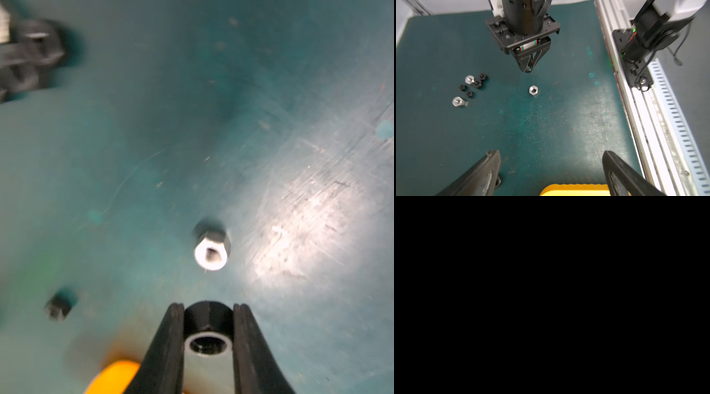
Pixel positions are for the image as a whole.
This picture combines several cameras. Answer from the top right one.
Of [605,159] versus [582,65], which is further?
[582,65]

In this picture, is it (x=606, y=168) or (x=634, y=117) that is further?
(x=634, y=117)

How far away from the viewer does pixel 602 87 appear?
31.5cm

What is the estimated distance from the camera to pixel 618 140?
27.4cm

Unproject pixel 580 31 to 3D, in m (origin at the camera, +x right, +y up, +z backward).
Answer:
(0.098, 0.202, -0.374)

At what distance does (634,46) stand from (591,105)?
184mm

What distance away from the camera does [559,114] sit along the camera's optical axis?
29.3cm

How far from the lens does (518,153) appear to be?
0.265m

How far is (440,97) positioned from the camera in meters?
0.306

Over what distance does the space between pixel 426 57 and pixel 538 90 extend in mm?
369

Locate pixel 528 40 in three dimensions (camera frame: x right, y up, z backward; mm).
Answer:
(-32, 70, -151)

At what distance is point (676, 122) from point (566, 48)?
0.352m

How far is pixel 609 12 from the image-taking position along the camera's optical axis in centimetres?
39.6

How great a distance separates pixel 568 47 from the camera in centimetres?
35.5

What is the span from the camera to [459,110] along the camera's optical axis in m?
0.296

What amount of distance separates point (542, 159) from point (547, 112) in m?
0.106

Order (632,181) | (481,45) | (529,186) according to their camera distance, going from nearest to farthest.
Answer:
(632,181) → (529,186) → (481,45)

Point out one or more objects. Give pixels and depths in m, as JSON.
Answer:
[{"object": "lone silver nut", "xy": [534, 90], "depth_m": 0.312}]
